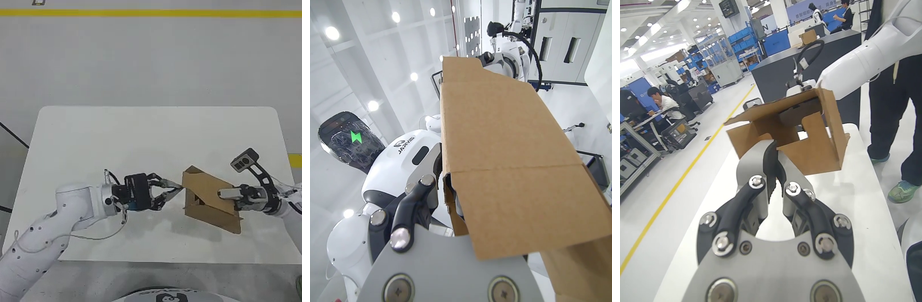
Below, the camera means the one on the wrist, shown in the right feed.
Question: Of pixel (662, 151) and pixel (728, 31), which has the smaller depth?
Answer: Pixel (662, 151)

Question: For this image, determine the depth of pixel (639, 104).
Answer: 2.28m

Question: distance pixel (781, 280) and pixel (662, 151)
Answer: 3.43m

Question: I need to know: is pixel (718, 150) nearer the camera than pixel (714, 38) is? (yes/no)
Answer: Yes

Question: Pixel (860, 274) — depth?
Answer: 0.23m

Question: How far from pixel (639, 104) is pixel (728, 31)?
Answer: 5.11m

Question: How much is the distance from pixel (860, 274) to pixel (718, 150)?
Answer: 2.09m

